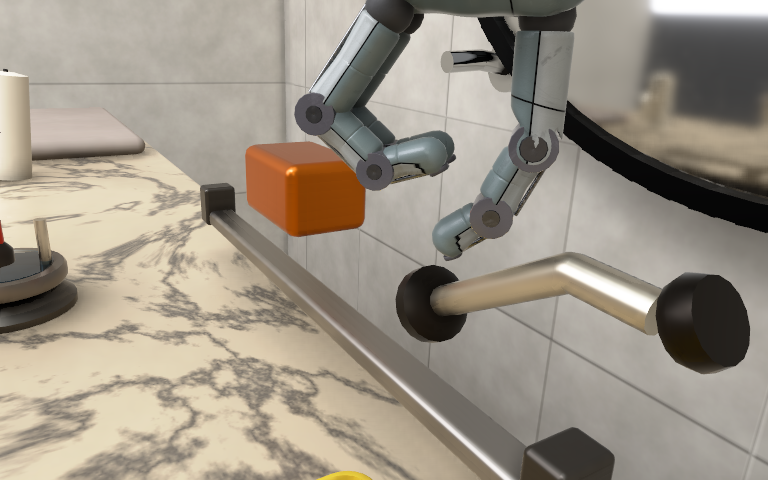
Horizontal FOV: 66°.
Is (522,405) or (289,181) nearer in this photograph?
(289,181)

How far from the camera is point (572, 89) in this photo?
0.993m

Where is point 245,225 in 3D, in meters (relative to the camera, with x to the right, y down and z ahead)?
(-0.135, -0.014, 0.575)

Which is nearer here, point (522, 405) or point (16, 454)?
point (16, 454)

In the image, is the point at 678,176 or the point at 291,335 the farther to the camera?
the point at 678,176

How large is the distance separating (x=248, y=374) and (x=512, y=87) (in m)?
0.289

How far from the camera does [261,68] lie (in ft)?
7.814

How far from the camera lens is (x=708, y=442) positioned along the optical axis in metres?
1.062

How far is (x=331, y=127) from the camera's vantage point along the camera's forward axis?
0.795 feet

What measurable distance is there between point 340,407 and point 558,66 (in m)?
0.263

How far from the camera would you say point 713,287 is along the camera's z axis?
0.179 m

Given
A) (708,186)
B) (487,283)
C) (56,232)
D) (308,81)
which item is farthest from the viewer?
(308,81)

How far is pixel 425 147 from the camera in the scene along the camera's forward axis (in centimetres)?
23.8

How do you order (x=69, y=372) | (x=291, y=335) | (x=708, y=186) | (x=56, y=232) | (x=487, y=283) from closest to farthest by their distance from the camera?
(x=487, y=283), (x=69, y=372), (x=291, y=335), (x=56, y=232), (x=708, y=186)

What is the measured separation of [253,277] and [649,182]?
609 mm

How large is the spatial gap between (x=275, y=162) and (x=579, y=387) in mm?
1108

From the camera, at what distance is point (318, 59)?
2165 mm

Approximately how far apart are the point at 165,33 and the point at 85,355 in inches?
78.56

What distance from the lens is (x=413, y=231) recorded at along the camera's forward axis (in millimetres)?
1786

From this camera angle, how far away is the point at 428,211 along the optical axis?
5.592ft

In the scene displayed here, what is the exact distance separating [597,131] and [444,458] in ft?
2.446

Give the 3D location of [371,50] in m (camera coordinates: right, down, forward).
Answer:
(-0.005, -0.073, 0.229)

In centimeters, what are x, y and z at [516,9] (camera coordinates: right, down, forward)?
(4.9, -8.5, 21.7)
